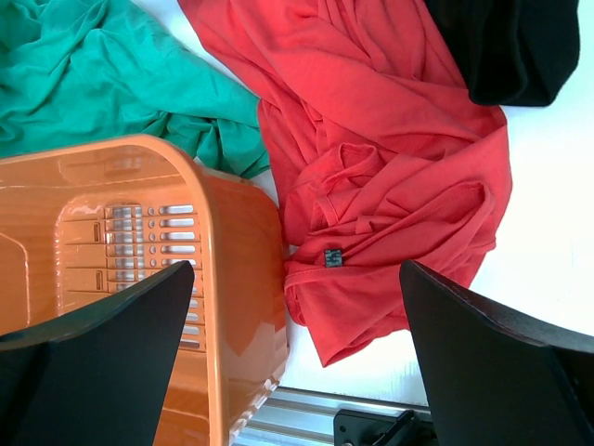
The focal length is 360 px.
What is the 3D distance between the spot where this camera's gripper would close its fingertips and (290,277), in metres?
0.18

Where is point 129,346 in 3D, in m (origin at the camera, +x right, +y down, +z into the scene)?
(-0.045, 0.032, 0.096)

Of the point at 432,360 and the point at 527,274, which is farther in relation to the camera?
the point at 527,274

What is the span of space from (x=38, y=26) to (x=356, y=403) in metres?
0.63

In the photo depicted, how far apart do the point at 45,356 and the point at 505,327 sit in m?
0.09

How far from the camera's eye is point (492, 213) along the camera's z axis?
0.954ft

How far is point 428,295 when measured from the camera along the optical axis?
0.12m

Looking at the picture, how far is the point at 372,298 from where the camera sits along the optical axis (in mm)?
305

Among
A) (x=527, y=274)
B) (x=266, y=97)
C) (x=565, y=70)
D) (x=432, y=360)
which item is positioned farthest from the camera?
(x=266, y=97)

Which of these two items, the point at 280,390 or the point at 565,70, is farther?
the point at 280,390

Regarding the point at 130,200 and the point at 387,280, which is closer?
the point at 387,280

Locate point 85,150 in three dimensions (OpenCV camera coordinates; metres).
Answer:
(-0.161, -0.059, 0.272)

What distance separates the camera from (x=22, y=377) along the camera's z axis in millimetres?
60

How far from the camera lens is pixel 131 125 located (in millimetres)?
429

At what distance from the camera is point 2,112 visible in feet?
1.50

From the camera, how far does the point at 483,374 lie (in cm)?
8.5

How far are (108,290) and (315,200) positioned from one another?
31.7 cm

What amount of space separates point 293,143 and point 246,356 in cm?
20.5

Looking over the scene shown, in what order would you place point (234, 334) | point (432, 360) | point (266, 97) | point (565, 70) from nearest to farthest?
point (432, 360)
point (234, 334)
point (565, 70)
point (266, 97)

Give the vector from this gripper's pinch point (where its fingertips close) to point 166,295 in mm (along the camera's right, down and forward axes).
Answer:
(-43, 5, -27)

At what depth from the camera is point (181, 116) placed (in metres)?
0.41

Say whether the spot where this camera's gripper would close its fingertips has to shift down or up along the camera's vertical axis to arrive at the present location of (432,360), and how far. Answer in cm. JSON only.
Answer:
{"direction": "down", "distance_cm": 2.5}

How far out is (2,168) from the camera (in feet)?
1.07

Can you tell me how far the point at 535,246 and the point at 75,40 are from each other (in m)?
0.55

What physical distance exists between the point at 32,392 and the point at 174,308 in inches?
2.67

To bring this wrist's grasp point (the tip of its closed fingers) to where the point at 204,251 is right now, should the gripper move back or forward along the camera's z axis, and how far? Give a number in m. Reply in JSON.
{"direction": "forward", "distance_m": 0.082}

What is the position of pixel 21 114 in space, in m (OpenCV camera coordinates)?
(-0.359, -0.147, 0.466)
